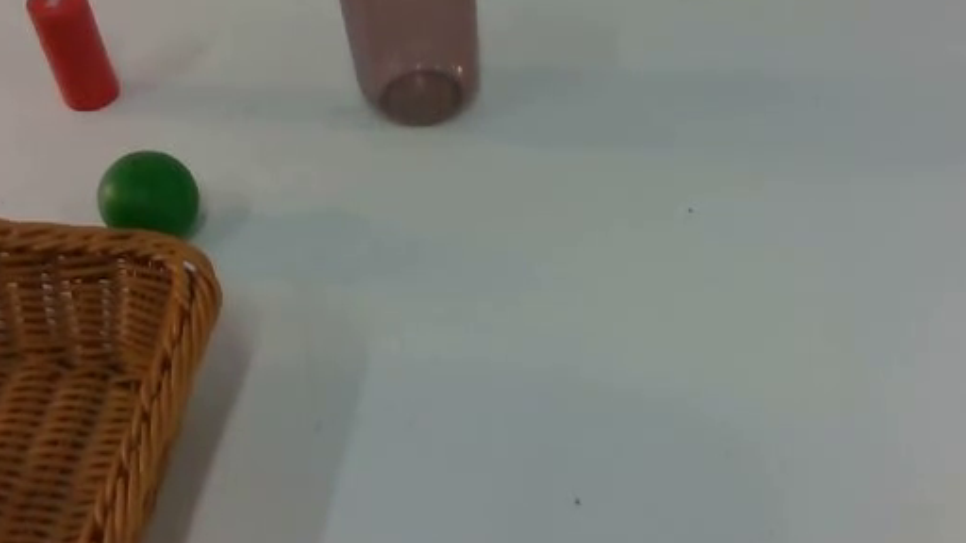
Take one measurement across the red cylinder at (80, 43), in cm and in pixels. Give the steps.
True span ≈ 2.9 cm
Opposite edges: (46, 56), (101, 36)
Span in the image = √((101 - 46)² + (56 - 36)²) = 59 px
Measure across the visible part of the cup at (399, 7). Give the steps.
True span ≈ 6.3 cm
Opposite edges: (341, 10), (473, 4)
Span in the image = √((473 - 341)² + (10 - 4)²) = 132 px
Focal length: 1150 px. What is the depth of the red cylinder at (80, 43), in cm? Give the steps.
Distance = focal length · true span / span in the image = 1150 · 2.9 / 59 = 56.5 cm
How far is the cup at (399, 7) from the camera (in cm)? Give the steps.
Distance = focal length · true span / span in the image = 1150 · 6.3 / 132 = 54.9 cm
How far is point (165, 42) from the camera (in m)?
0.662
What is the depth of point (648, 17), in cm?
66.0
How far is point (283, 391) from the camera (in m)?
0.489
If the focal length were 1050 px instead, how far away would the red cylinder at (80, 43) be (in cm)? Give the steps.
Distance = focal length · true span / span in the image = 1050 · 2.9 / 59 = 51.6 cm
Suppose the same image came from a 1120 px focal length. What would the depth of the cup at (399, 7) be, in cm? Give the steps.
Distance = focal length · true span / span in the image = 1120 · 6.3 / 132 = 53.5 cm
